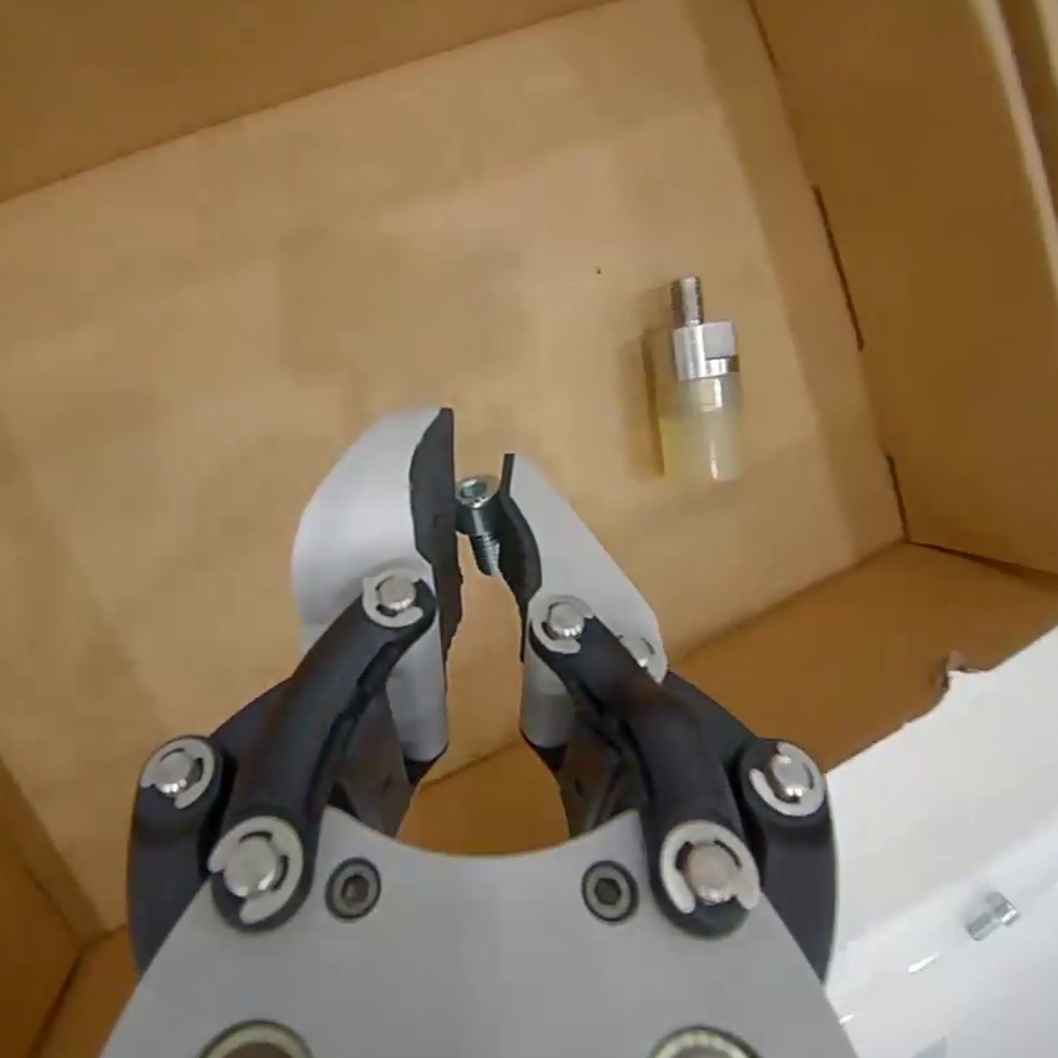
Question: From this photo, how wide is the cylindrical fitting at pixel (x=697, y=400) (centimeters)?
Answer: Approximately 2.5 centimeters.

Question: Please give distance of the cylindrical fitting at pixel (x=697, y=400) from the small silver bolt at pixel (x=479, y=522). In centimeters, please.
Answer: That's roughly 8.4 centimeters.

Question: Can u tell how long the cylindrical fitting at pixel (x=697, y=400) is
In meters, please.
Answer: It's about 0.061 meters long.

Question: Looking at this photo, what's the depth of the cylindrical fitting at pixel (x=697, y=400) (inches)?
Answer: Maybe 6.9 inches.

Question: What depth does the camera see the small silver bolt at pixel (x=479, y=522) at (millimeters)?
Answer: The depth is 128 millimeters.

